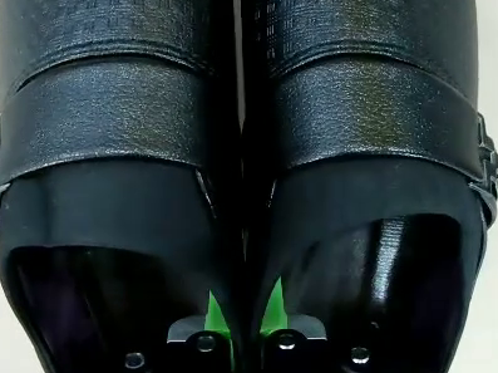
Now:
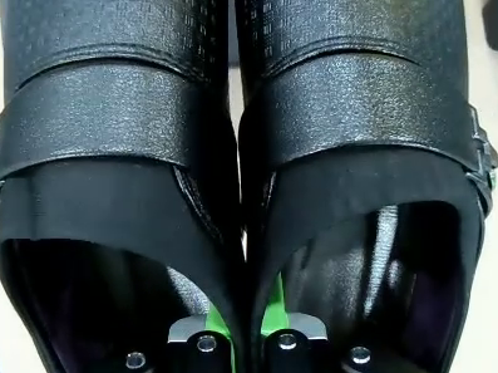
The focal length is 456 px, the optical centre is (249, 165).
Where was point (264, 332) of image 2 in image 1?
moved
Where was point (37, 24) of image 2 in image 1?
moved
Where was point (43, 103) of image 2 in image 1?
moved
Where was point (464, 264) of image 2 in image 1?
on the gripper
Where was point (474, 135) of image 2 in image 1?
on the gripper
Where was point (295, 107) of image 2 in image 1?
moved
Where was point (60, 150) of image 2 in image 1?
moved
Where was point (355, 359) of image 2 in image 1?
on the gripper
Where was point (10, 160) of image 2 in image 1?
on the gripper
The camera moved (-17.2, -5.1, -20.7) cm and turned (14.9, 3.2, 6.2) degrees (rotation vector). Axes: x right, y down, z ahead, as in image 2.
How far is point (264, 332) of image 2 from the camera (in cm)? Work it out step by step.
Same point in image 1: it moved, so can't triangulate
Depth by eye ≈ 10.8 cm
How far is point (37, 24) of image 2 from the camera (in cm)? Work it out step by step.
Same point in image 1: it moved, so can't triangulate
Depth by eye ≈ 10.9 cm
